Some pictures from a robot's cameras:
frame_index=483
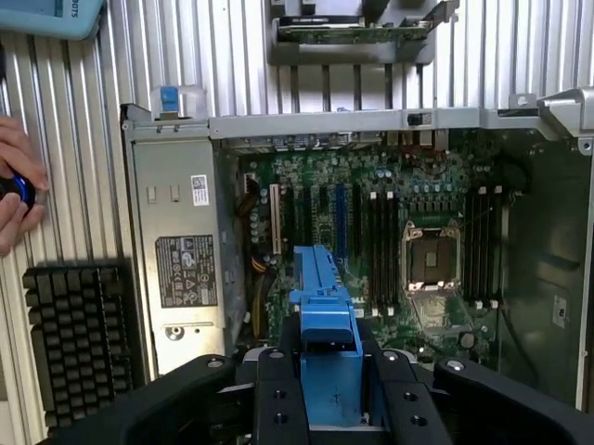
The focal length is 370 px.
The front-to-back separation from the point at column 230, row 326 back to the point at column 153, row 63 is 4 inches.
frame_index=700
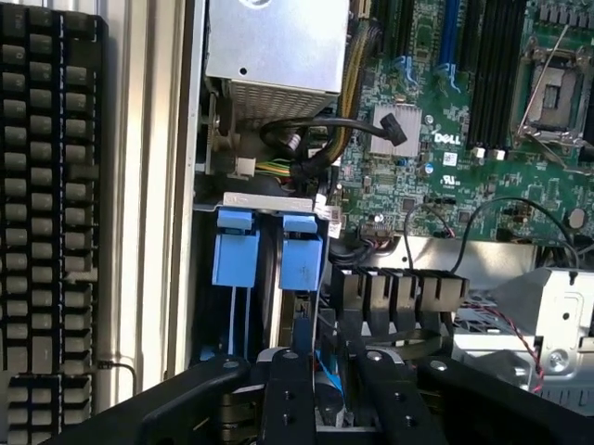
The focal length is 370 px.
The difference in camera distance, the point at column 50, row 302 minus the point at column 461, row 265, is -3 inches.
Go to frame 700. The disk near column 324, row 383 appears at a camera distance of 10 inches.
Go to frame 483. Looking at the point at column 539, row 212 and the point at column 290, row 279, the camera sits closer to the point at column 539, row 212.
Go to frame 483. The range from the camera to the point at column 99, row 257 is 19 inches.
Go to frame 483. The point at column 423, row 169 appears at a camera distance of 18 inches.
